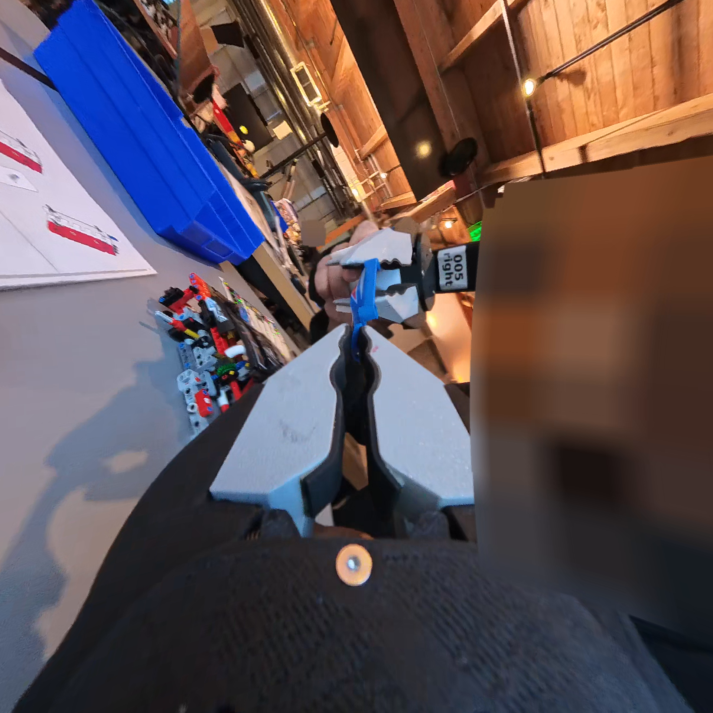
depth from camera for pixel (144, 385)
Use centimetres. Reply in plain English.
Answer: Around 22.2 cm.
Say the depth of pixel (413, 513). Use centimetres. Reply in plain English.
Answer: I'd estimate 6.9 cm.
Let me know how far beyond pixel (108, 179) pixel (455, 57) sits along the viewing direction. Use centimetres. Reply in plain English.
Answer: 267.0 cm behind.
